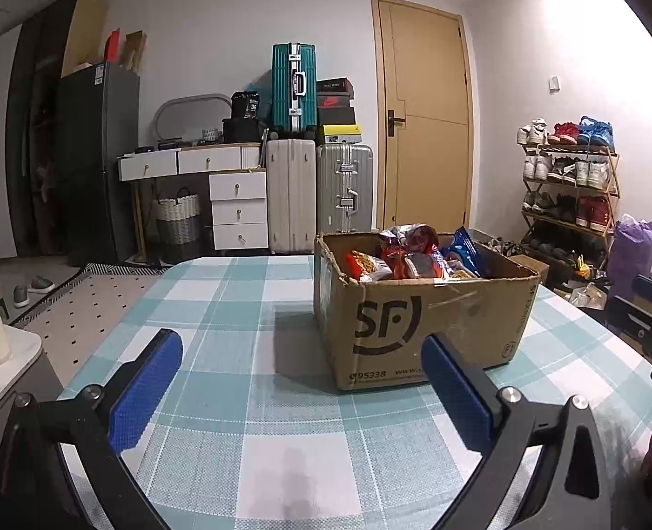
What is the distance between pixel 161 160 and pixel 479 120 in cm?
264.1

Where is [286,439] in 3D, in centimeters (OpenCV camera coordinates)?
(-2.7, 13.2, 18.6)

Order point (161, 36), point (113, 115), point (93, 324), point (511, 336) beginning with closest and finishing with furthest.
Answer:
point (511, 336) → point (93, 324) → point (113, 115) → point (161, 36)

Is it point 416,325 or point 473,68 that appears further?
point 473,68

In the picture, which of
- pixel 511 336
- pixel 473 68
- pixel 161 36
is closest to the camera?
pixel 511 336

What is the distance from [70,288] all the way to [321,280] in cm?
180.0

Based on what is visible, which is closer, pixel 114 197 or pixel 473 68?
pixel 114 197

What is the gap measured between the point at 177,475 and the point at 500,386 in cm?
28.6

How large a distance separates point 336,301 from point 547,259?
67.04 inches

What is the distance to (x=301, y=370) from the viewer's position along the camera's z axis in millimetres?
265

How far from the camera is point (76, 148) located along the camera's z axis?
126.7cm

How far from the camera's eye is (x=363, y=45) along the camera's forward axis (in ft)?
5.918

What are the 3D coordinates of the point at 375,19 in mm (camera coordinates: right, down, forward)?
(475, -2038, 1719)

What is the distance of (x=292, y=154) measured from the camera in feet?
5.194

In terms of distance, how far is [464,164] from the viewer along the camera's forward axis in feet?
7.503

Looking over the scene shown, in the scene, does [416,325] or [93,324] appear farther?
[93,324]

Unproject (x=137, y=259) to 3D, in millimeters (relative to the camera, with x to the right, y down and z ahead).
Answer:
(-1307, -20, 1694)

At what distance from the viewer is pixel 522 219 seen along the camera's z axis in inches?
72.25

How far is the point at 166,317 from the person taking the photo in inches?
13.10

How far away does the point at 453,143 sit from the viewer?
2.205 metres

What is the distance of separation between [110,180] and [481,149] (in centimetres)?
301.7

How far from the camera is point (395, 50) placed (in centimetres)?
185.3

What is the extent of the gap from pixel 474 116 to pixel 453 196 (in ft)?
2.663
